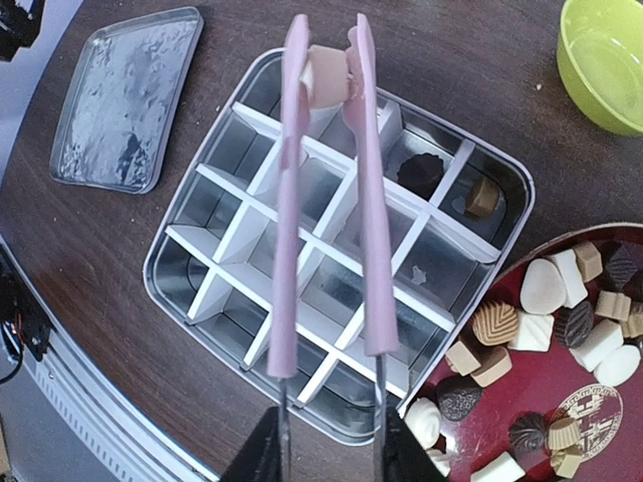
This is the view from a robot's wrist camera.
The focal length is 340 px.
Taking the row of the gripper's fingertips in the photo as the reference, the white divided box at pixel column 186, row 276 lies above it.
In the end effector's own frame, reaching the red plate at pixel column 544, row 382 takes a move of 14.9 centimetres right, 8.0 centimetres down and 7.1 centimetres forward.
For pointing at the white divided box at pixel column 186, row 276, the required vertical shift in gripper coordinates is down.
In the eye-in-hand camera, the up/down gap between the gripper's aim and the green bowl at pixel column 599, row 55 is 14.4 centimetres up.
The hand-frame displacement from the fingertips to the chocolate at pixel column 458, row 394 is 8.2 centimetres right, 8.0 centimetres down and 7.2 centimetres forward.
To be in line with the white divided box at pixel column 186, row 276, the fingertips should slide 10.4 centimetres left.
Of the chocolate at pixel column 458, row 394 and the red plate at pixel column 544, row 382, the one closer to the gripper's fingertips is the chocolate.
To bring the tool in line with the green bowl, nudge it right.
